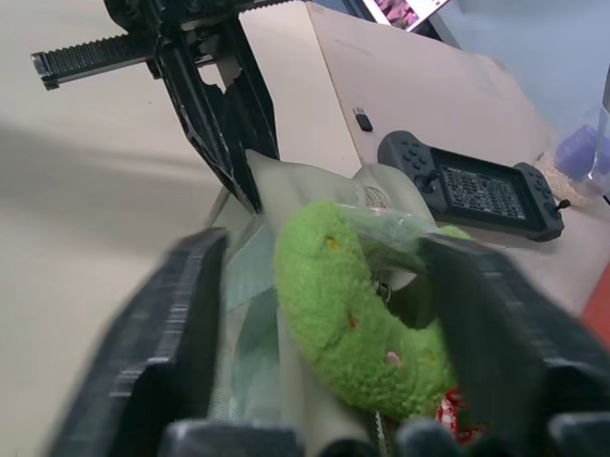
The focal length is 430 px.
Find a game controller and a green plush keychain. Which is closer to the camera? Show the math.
Game controller: pixel (466, 190), depth ≈ 41.9 cm
Green plush keychain: pixel (389, 369), depth ≈ 8.5 cm
Compare the depths: 8.5 < 41.9
Answer: green plush keychain
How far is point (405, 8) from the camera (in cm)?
96.5
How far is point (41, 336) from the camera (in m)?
0.22
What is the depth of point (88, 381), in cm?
5.9
